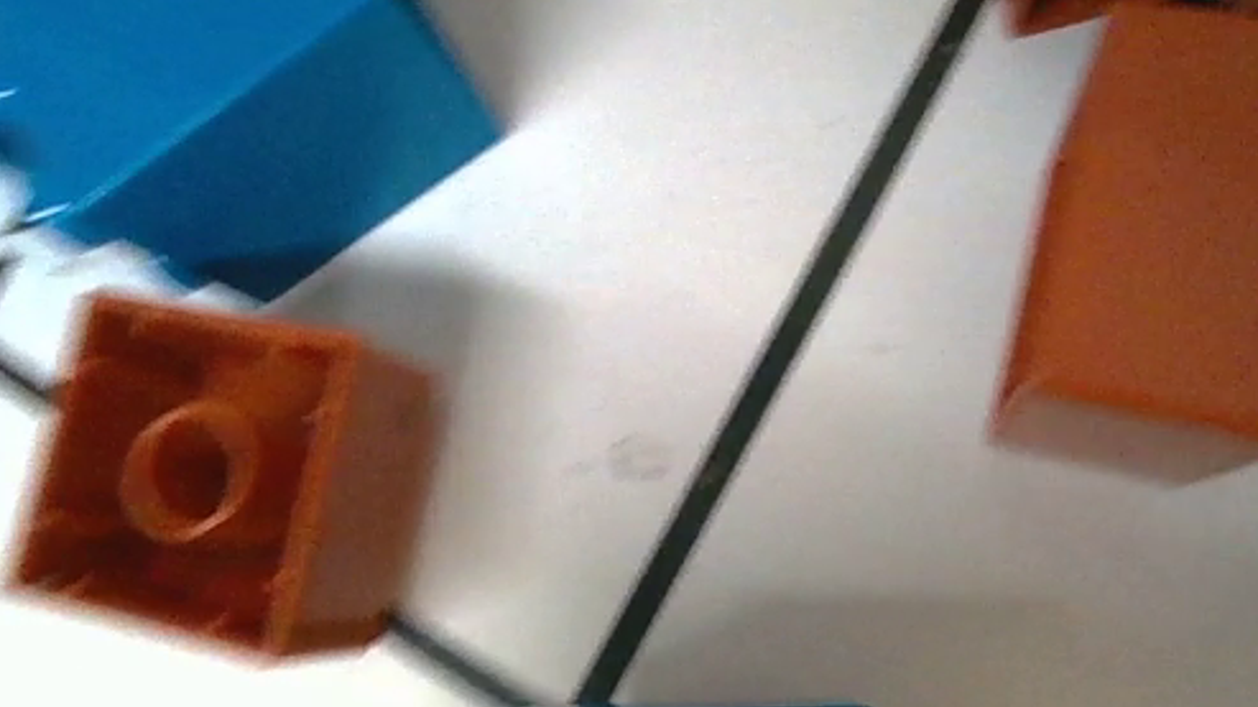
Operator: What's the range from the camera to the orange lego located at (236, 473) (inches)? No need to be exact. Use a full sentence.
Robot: From where the picture was taken, the orange lego located at (236, 473) is about 4 inches away.
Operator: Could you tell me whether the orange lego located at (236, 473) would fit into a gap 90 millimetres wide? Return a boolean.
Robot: true
